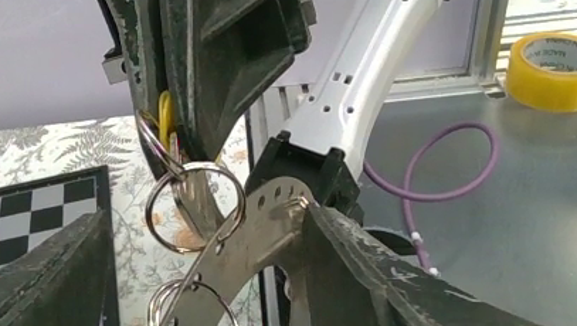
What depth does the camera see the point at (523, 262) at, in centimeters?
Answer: 58.1
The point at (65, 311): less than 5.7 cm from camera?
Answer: no
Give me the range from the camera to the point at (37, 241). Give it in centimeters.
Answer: 59.8
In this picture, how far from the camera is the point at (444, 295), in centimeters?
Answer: 9.2
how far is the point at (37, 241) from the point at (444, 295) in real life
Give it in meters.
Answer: 0.581
